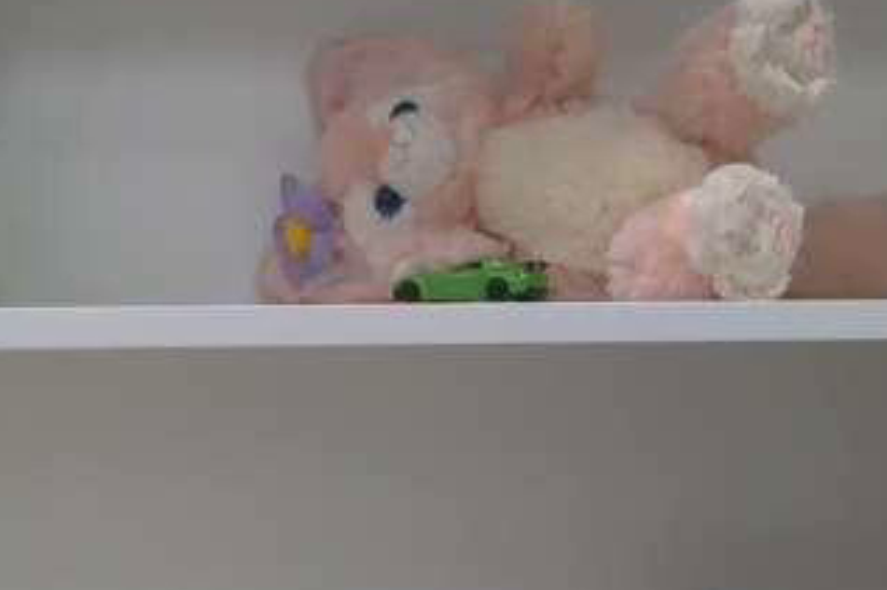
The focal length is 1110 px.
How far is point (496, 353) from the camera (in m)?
0.730
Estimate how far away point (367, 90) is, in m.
0.669
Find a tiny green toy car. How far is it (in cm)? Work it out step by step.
Location: (474, 281)
Endpoints: (401, 282), (547, 282)
Size in pixels = 547 - 401 = 146 px
Physical size ≈ 7.5 cm
Distance from the camera = focal length × physical size / size in pixels = 1110 × 7.5 / 146 = 57.0 cm
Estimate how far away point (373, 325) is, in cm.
48.5
